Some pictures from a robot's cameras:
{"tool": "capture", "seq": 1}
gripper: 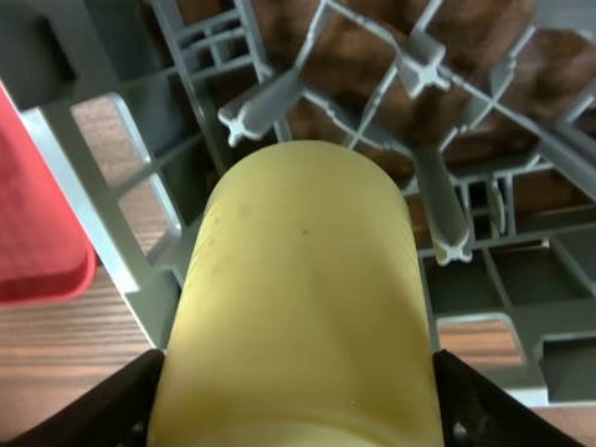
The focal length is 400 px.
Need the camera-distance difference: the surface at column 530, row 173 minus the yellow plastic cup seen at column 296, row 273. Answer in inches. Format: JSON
{"value_in": 4.4}
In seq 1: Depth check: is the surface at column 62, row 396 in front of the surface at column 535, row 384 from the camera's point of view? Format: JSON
{"value": false}
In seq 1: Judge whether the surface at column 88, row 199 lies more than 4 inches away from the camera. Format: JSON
{"value": true}
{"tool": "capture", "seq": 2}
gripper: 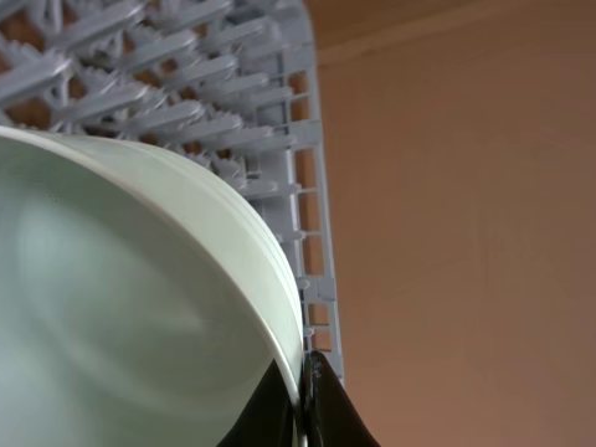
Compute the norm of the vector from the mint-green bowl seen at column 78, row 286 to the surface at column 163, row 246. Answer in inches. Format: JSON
{"value_in": 1.4}
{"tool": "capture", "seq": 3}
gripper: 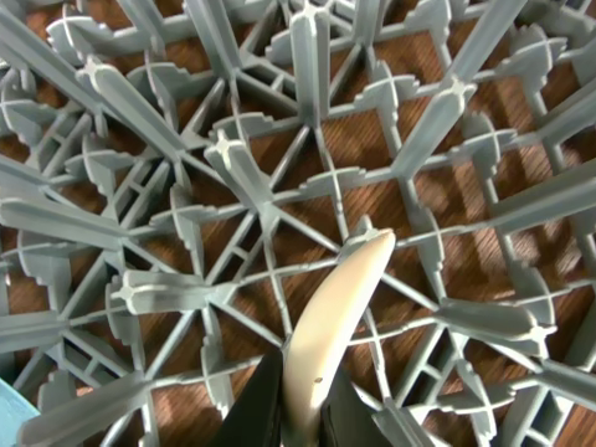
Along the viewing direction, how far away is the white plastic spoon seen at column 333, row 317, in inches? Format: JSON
{"value_in": 3.1}
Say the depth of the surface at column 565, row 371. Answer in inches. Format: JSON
{"value_in": 6.6}
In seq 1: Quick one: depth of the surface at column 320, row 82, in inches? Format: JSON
{"value_in": 7.4}
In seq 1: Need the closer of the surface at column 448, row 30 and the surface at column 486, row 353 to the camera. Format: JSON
{"value": "surface at column 448, row 30"}
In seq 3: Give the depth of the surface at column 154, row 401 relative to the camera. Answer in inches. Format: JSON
{"value_in": 7.8}
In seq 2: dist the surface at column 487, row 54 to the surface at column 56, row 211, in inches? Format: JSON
{"value_in": 23.2}
